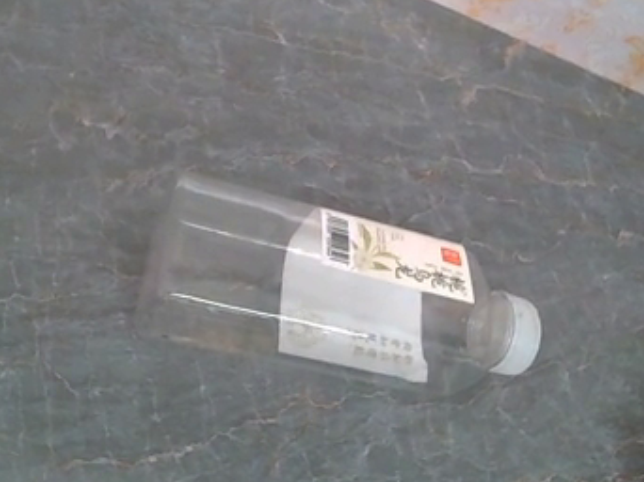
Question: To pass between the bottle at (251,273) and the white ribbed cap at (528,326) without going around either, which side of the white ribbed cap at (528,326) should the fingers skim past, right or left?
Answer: left

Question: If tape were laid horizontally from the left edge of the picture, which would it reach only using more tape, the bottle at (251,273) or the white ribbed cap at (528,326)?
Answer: the white ribbed cap

